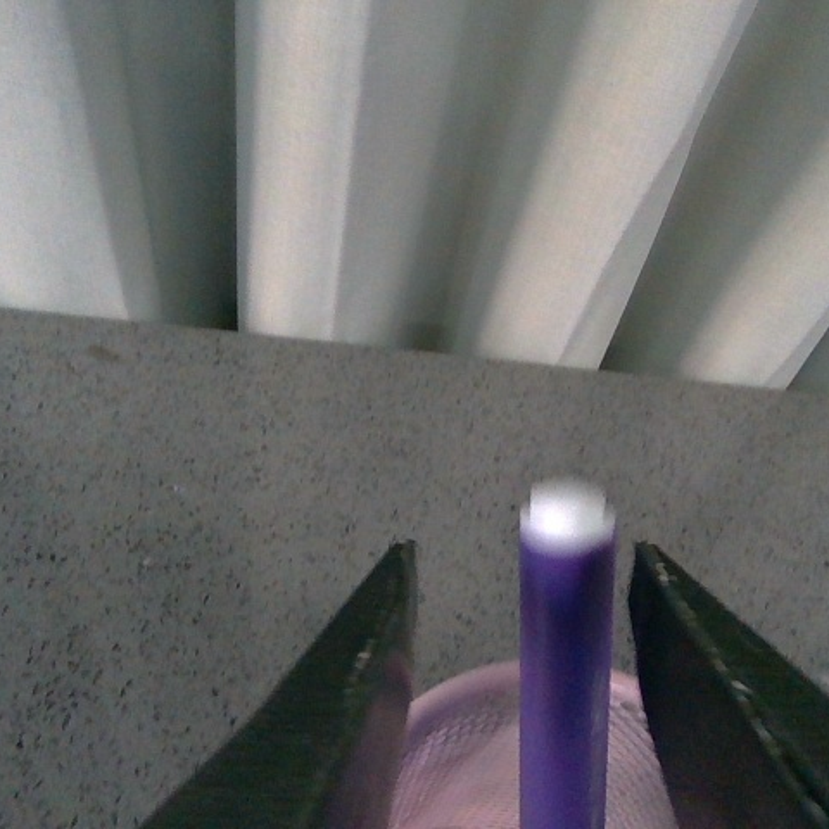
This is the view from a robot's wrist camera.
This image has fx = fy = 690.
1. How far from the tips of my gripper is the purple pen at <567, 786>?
3 cm.
